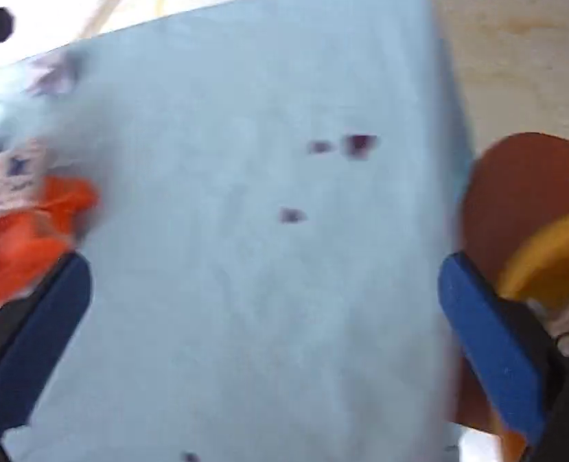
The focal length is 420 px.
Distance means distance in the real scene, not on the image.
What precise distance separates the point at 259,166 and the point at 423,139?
8.3 centimetres

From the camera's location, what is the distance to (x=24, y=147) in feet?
0.75

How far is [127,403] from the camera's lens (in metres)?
0.21

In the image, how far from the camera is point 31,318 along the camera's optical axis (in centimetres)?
8.0

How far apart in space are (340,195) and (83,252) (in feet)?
0.51

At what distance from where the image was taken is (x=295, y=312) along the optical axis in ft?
0.63

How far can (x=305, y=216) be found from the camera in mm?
200

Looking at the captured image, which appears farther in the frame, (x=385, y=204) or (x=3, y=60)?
(x=3, y=60)

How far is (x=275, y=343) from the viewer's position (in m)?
0.19

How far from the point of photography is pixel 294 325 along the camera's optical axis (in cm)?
19.2

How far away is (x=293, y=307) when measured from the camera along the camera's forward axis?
0.19m

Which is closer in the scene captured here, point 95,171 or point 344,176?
point 344,176

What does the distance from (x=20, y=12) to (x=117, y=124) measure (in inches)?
51.28

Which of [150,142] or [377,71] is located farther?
[150,142]

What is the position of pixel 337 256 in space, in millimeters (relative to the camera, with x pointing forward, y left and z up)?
(191, -24, -12)

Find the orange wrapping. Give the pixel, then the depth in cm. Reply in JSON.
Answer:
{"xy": [30, 238], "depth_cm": 22.5}

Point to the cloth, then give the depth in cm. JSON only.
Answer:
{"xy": [257, 121], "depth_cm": 21.9}

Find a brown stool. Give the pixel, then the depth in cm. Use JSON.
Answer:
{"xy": [531, 176], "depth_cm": 43.6}

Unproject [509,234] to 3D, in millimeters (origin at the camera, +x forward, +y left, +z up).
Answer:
(428, -250, -14)

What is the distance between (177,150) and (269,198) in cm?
6.4
